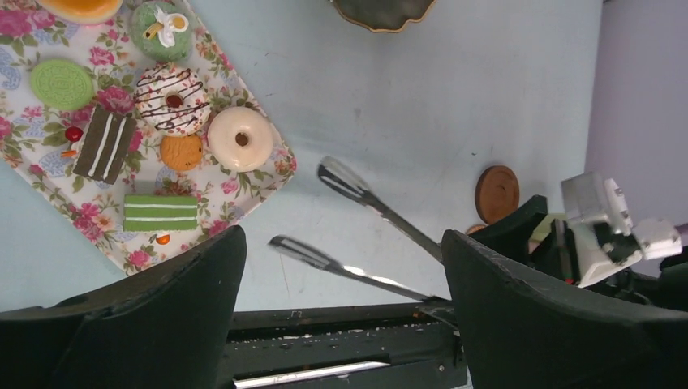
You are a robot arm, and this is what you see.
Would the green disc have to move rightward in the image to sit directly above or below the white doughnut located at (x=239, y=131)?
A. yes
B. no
A
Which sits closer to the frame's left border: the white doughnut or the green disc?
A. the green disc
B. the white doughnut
A
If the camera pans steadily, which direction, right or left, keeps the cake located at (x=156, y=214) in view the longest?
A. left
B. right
A
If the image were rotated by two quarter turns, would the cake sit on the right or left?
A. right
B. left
A
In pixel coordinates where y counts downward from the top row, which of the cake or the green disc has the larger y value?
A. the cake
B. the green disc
A
